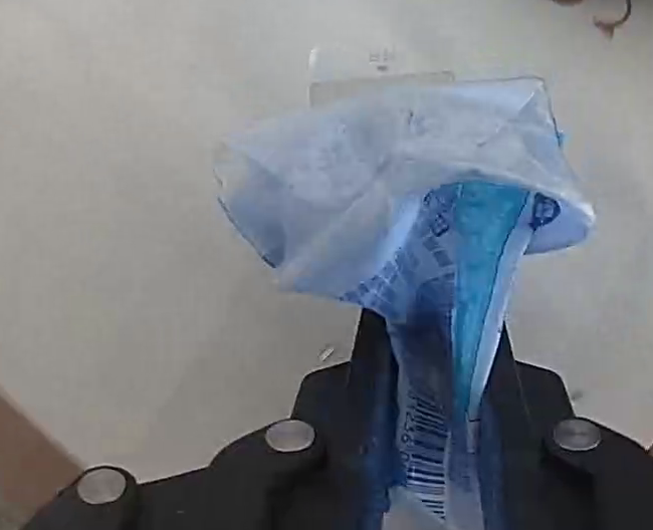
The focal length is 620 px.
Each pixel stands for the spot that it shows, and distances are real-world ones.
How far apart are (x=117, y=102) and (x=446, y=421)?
0.414 feet

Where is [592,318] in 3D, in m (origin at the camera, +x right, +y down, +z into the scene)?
(0.072, 0.017, 0.158)

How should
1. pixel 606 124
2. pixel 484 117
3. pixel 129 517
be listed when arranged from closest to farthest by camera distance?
pixel 129 517
pixel 484 117
pixel 606 124

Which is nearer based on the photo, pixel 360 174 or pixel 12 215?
pixel 360 174

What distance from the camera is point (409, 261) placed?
0.321 feet

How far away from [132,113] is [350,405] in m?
0.114

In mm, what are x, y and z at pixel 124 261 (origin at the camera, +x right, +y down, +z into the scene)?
(-59, 1, 173)

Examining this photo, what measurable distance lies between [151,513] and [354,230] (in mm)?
51

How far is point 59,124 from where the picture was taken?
0.170m

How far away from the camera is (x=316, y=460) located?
78 millimetres

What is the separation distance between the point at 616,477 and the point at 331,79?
12.2 cm

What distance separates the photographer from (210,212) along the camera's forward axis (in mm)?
167

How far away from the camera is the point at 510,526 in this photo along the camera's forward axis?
0.226 feet

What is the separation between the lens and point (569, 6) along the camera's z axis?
145 mm

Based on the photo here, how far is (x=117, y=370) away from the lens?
17.8 cm

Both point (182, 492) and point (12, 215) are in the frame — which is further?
point (12, 215)

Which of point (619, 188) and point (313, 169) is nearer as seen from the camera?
point (313, 169)

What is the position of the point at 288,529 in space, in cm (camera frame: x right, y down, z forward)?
(-0.6, 3.3, 7.1)

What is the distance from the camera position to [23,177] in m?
0.174

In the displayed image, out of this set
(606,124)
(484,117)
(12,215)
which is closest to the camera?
(484,117)

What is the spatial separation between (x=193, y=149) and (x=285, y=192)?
0.251 feet

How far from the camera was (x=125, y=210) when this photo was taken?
170mm
